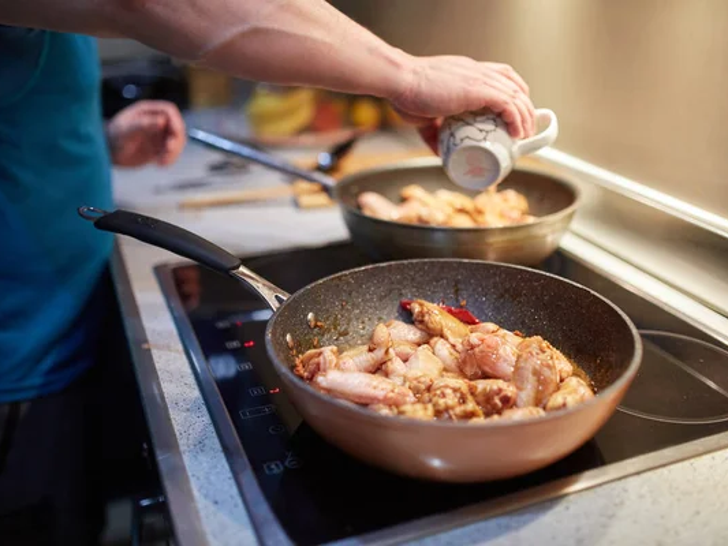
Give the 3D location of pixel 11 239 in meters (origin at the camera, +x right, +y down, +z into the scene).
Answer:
(-0.53, -0.05, 1.10)

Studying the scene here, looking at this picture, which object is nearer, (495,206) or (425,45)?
(495,206)

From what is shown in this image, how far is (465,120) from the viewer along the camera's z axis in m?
0.94

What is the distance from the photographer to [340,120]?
2.10 metres

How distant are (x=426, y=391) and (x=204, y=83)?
1.96 m

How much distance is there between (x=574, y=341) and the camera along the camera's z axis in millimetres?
838

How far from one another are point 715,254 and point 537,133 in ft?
1.00

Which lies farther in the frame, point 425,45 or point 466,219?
point 425,45

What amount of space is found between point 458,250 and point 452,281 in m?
0.07

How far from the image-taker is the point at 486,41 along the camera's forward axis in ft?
4.53

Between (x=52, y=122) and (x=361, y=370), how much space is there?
69 centimetres

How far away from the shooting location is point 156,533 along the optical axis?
1.13 metres

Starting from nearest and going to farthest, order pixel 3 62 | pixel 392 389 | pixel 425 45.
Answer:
pixel 392 389, pixel 3 62, pixel 425 45

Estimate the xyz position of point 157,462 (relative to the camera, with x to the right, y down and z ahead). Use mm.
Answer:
(-197, 181, 695)

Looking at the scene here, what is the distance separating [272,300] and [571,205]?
506mm

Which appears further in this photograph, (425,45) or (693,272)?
(425,45)

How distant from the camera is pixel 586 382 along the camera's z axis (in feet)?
2.60

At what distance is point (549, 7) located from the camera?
4.04 feet

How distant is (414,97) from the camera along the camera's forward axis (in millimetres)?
899

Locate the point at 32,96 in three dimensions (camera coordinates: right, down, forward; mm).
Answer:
(-504, -269, 1111)

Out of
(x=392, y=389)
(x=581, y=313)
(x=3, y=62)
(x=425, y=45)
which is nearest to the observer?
(x=392, y=389)

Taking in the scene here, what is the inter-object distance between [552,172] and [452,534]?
780mm

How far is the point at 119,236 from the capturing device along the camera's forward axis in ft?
4.30
